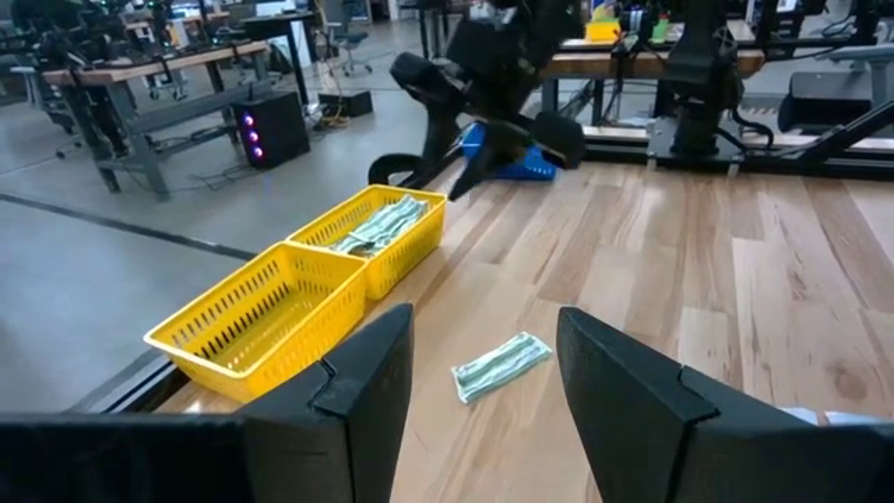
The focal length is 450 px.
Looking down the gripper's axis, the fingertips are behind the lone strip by 22 centimetres.
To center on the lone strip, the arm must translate right.
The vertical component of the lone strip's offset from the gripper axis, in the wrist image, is 15 centimetres down.
